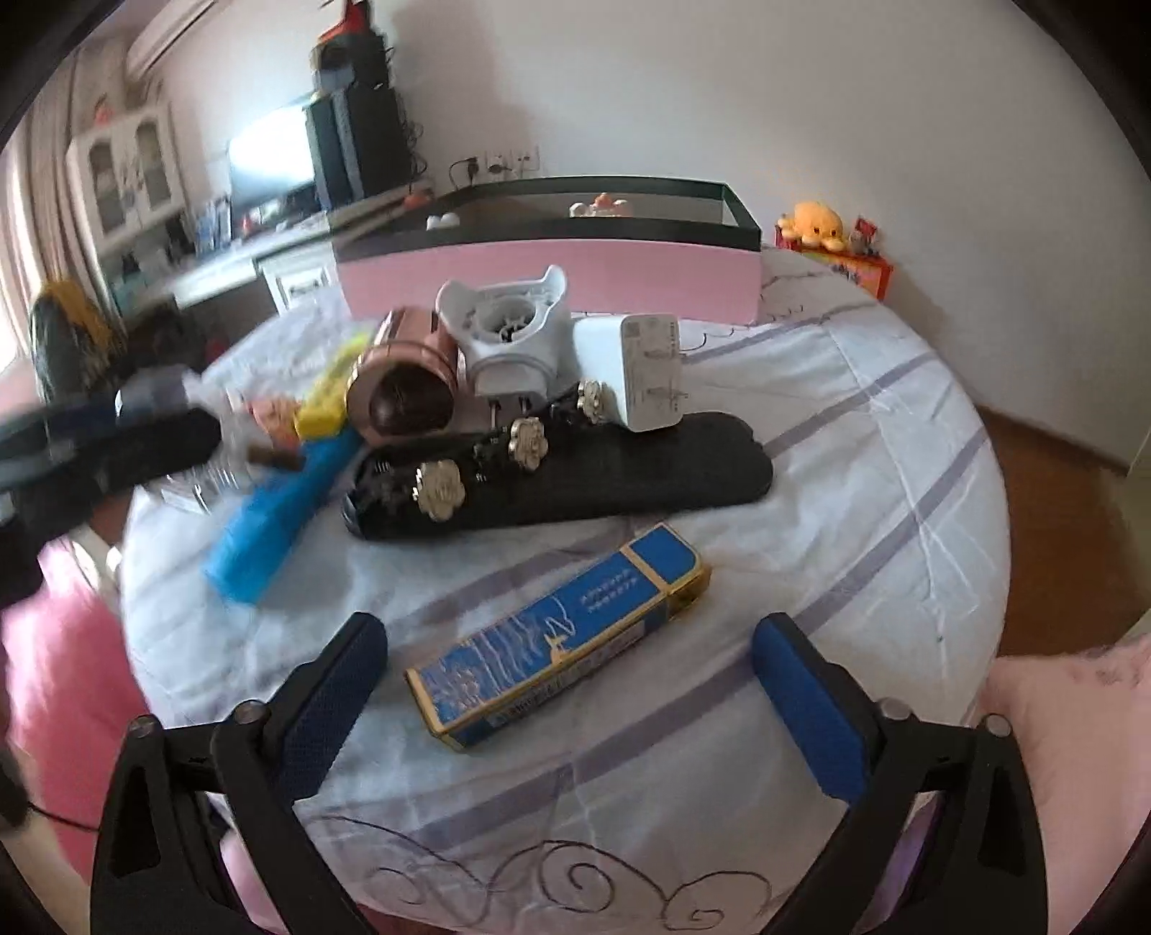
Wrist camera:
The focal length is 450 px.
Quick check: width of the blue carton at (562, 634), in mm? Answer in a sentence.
Side to side, the width of the blue carton at (562, 634) is about 22 millimeters.
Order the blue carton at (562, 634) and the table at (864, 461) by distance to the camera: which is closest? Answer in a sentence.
When the blue carton at (562, 634) and the table at (864, 461) are compared by distance to the camera, the closer is the blue carton.
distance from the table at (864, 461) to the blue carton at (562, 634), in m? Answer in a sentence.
From the table at (864, 461) to the blue carton at (562, 634) it is 0.134 meters.
